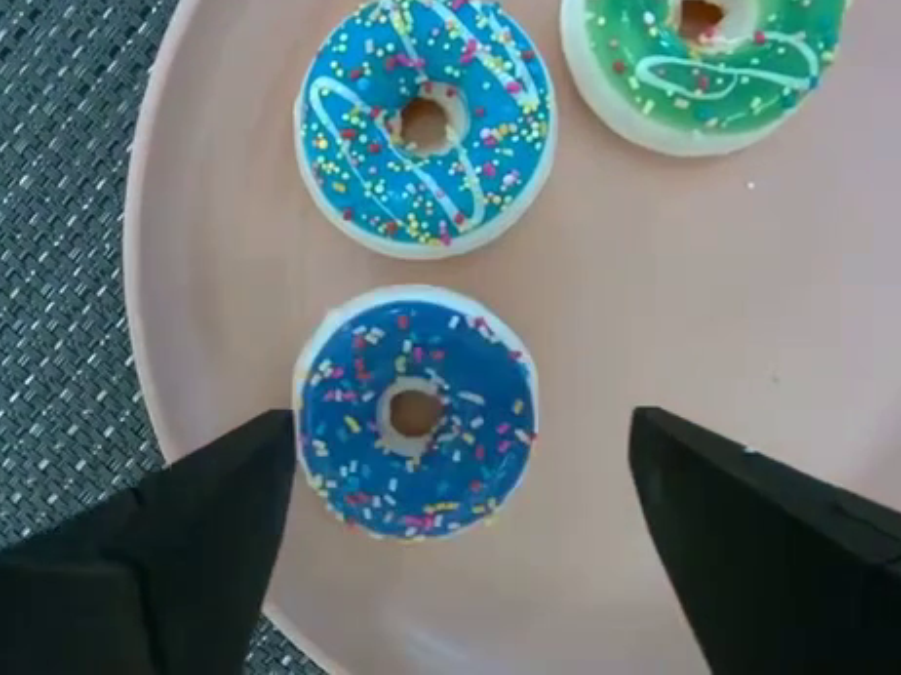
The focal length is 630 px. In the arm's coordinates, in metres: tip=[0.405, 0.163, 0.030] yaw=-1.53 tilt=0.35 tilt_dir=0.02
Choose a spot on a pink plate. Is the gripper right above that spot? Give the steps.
Pink plate: at (874, 305)
Where the gripper would land: (466, 436)
Gap right in the image: about 0.087 m
Gap up in the image: about 0.024 m
Image right, in the arm's axes = (cos(yaw), sin(yaw)) = (cos(-1.53), sin(-1.53)) = (0.041, -0.999)
Image up, in the arm's axes = (-sin(yaw), cos(yaw)) = (0.999, 0.041)
Move = gap right * image right + gap up * image up = 0.087 * (0.041, -0.999) + 0.024 * (0.999, 0.041) = (0.028, -0.086) m
New position = tip + move = (0.405, 0.163) + (0.028, -0.086) = (0.433, 0.077) m
Distance to move = sqrt(0.028^2 + (-0.086)^2) = 0.090 m
Lined up (within 0.02 m)? 0.090 >= 0.02, so no
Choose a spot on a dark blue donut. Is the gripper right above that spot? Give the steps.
Dark blue donut: at (416, 416)
Where the gripper would land: (466, 436)
Gap right in the image: about -0.009 m
Gap up in the image: about 0.003 m
Image right, in the arm's axes = (cos(yaw), sin(yaw)) = (cos(-1.53), sin(-1.53)) = (0.041, -0.999)
Image up, in the arm's axes = (-sin(yaw), cos(yaw)) = (0.999, 0.041)
Move = gap right * image right + gap up * image up = -0.009 * (0.041, -0.999) + 0.003 * (0.999, 0.041) = (0.003, 0.009) m
New position = tip + move = (0.405, 0.163) + (0.003, 0.009) = (0.408, 0.172) m
Distance to move = sqrt(0.003^2 + 0.009^2) = 0.009 m
Lined up (within 0.02 m)? 0.009 < 0.02, so yes
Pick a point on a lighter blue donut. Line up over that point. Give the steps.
Lighter blue donut: at (424, 118)
Where the gripper would land: (466, 436)
Gap right in the image: about -0.008 m
Gap up in the image: about 0.059 m
Image right, in the arm's axes = (cos(yaw), sin(yaw)) = (cos(-1.53), sin(-1.53)) = (0.041, -0.999)
Image up, in the arm's axes = (-sin(yaw), cos(yaw)) = (0.999, 0.041)
Move = gap right * image right + gap up * image up = -0.008 * (0.041, -0.999) + 0.059 * (0.999, 0.041) = (0.059, 0.010) m
New position = tip + move = (0.405, 0.163) + (0.059, 0.010) = (0.464, 0.173) m
Distance to move = sqrt(0.059^2 + 0.010^2) = 0.060 m
Lined up to begin with (within 0.02 m)? 0.060 >= 0.02, so no
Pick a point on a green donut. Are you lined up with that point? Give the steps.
Green donut: at (703, 57)
Where the gripper would land: (466, 436)
Gap right in the image: about 0.042 m
Gap up in the image: about 0.067 m
Image right, in the arm's axes = (cos(yaw), sin(yaw)) = (cos(-1.53), sin(-1.53)) = (0.041, -0.999)
Image up, in the arm's axes = (-sin(yaw), cos(yaw)) = (0.999, 0.041)
Move = gap right * image right + gap up * image up = 0.042 * (0.041, -0.999) + 0.067 * (0.999, 0.041) = (0.069, -0.039) m
New position = tip + move = (0.405, 0.163) + (0.069, -0.039) = (0.474, 0.124) m
Distance to move = sqrt(0.069^2 + (-0.039)^2) = 0.079 m
Lined up (within 0.02 m)? 0.079 >= 0.02, so no
